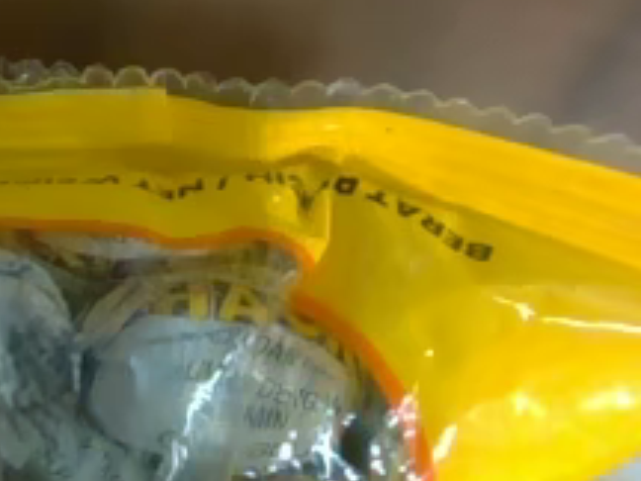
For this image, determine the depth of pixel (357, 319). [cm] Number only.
9.4
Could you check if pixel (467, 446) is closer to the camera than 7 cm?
No.
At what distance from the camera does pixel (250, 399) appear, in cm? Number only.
8.7
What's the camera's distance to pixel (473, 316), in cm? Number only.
10.0
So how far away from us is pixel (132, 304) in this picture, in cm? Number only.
8.5
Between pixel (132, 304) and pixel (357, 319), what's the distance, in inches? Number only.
0.9
